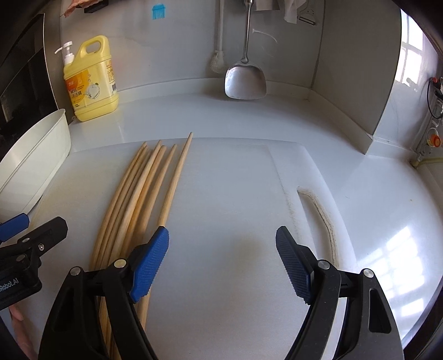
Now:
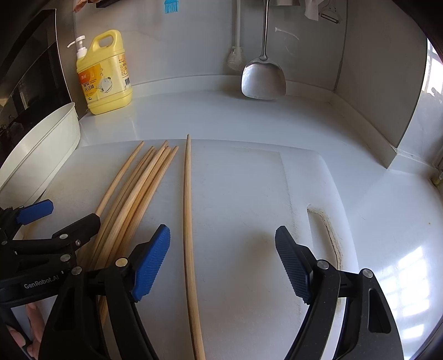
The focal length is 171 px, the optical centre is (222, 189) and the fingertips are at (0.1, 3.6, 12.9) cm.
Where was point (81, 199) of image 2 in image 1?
[78, 203]
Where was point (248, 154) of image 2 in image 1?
[238, 149]
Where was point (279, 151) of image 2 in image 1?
[266, 144]
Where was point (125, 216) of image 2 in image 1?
[129, 218]
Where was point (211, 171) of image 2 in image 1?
[207, 167]
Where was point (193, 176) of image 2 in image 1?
[188, 173]
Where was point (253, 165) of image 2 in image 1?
[244, 158]
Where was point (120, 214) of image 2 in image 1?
[125, 216]
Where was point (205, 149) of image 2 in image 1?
[201, 146]
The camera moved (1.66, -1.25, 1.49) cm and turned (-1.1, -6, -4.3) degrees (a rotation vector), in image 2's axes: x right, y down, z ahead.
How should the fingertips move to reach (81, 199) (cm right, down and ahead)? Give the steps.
In image 1: (78, 203)
Lens distortion: too large to triangulate
Depth ≈ 14.3 cm
Right of the camera ≈ -15.8 cm
Down from the camera ≈ 1.1 cm
Offset = (right, down, depth) - fingertips = (-15.8, 1.1, 14.3) - (0.1, 3.6, 12.9) = (-15.9, -2.5, 1.4) cm
Would the fingertips close on that exact spot? no
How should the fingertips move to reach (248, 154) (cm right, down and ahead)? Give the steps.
In image 1: (238, 149)
Lens distortion: small
Without the rotation = (238, 149) rotated by (1.1, 6, 4.3) degrees = (260, 147)
Shift in x = 260 - 248 = 12 px
Pixels from centre = 260 - 222 = 38 px
Depth = (focal length * move right - pixels from centre * move ahead) / shift = (171 * 1.66 - 38 * 1.49) / 12 = (283.86 - 56.62) / 12 = 227.24 / 12 = 18.9 cm
Right of the camera = (x - centre x) * depth / focal length = (248 - 222) * 18.9 / 171 = 2.9 cm
Down from the camera = (y - centre y) * depth / focal length = (154 - 189) * 18.9 / 171 = -3.9 cm
Offset = (right, down, depth) - fingertips = (2.9, -3.9, 18.9) - (0.1, 3.6, 12.9) = (2.8, -7.5, 6.0) cm
Would the fingertips close on that exact spot? no
